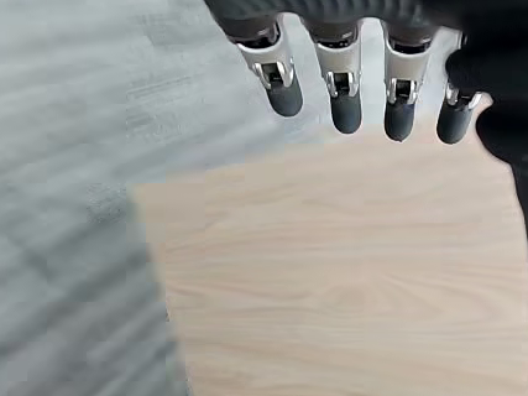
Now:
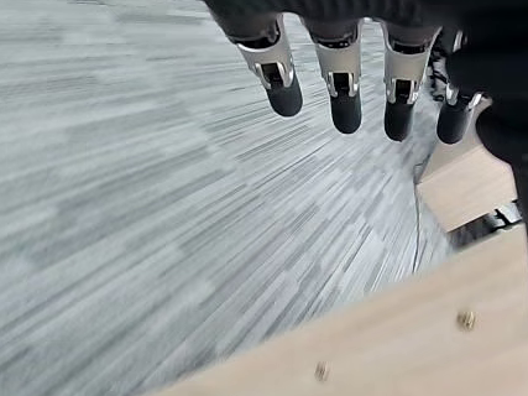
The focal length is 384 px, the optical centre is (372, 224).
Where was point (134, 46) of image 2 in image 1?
out of view
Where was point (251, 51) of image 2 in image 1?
on the gripper
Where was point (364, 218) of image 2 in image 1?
hidden
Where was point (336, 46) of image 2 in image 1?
on the gripper
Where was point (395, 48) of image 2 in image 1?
on the gripper
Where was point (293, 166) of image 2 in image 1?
hidden
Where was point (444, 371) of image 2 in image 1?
hidden
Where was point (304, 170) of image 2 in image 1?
hidden
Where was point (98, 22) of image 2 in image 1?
out of view
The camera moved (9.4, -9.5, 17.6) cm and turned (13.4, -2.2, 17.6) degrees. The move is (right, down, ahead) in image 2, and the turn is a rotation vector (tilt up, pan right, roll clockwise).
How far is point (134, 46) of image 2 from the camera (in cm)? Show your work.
Match in image 1: out of view, so can't triangulate
Estimated depth ≈ 105.6 cm
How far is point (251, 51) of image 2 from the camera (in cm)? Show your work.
Match in image 1: it moves with the camera, so can't triangulate
Estimated depth ≈ 12.8 cm
